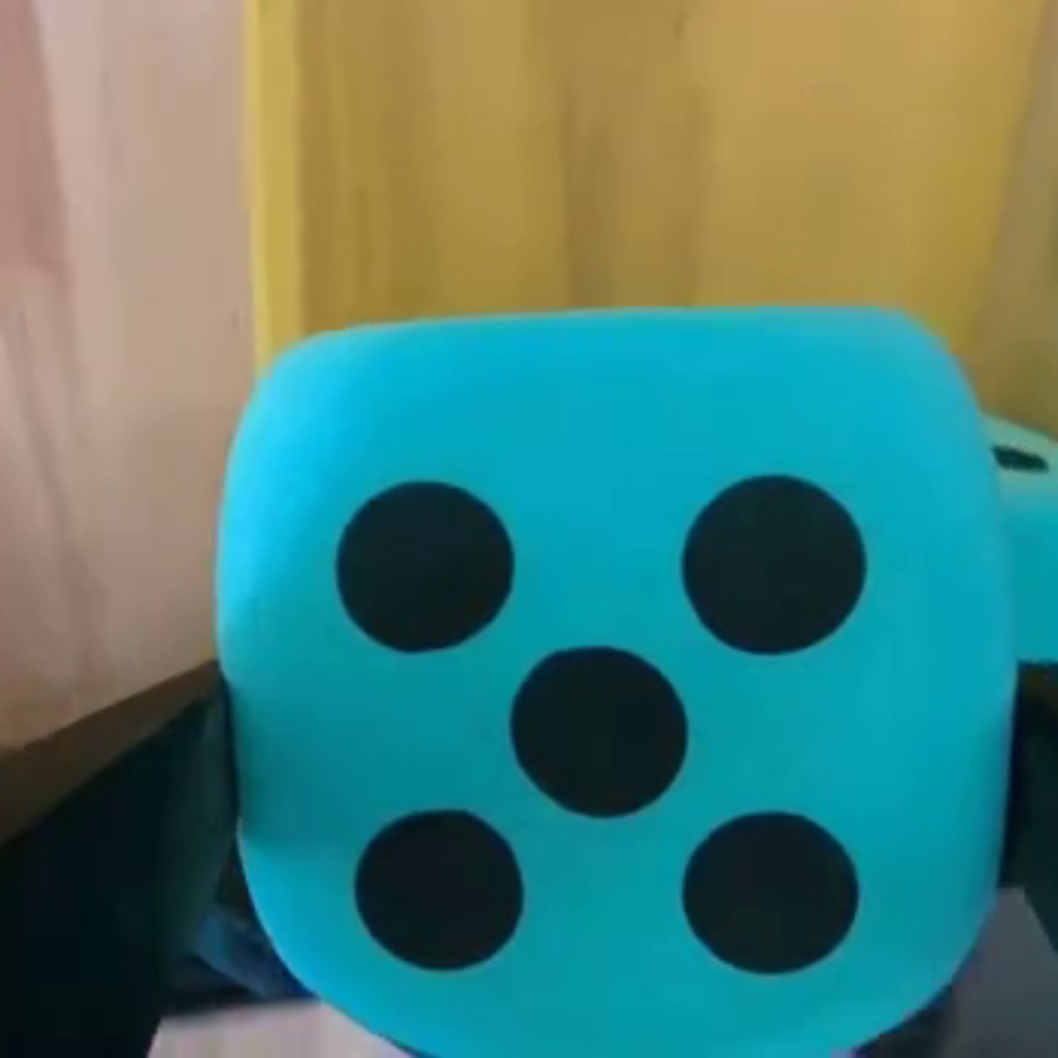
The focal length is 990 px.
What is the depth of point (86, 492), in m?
0.211
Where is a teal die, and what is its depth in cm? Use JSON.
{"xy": [259, 665], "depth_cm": 9.5}
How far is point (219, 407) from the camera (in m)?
0.211
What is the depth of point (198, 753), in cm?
9.1
